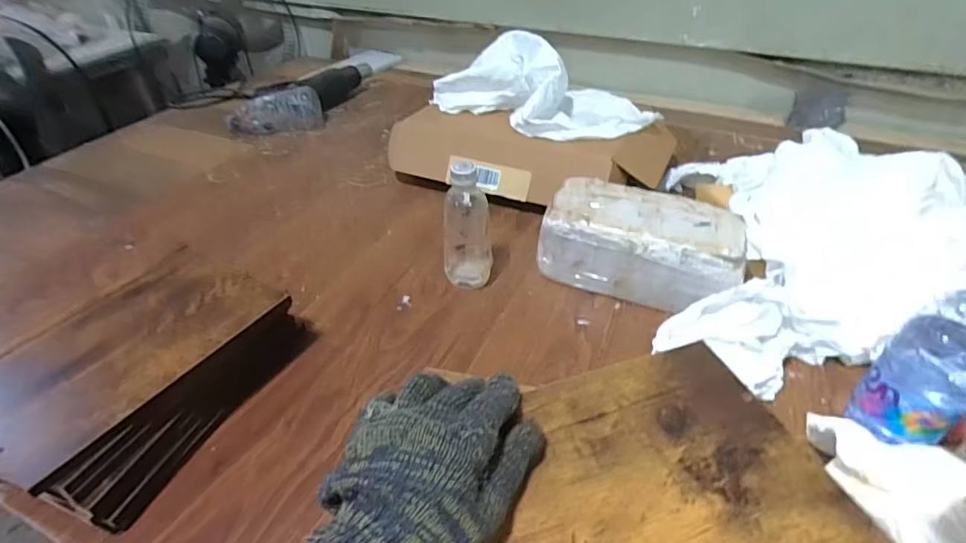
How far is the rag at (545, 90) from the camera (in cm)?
83.6
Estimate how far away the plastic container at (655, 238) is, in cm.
64.3
